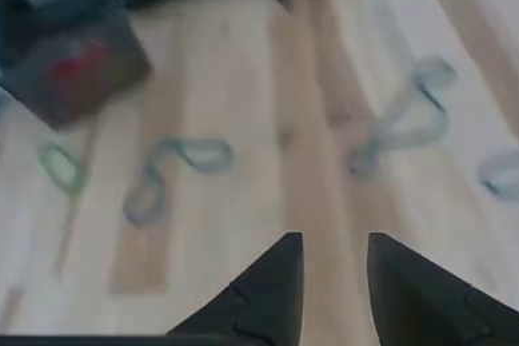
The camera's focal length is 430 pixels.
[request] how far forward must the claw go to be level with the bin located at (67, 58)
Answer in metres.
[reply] ~0.312 metres
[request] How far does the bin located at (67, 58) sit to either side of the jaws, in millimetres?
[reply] Left: 223 millimetres
